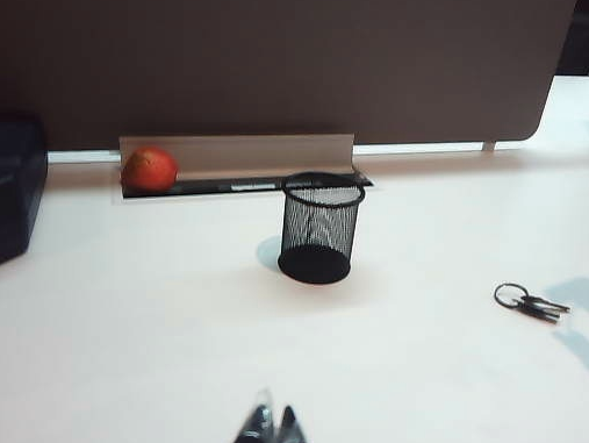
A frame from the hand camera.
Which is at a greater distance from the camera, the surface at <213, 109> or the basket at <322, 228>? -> the surface at <213, 109>
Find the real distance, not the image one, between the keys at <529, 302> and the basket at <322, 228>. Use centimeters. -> roughly 23.9 centimeters
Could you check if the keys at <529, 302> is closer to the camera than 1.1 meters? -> yes
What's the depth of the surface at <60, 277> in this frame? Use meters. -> roughly 0.549 meters
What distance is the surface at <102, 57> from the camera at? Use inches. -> roughly 29.1 inches
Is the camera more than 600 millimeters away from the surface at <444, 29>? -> yes
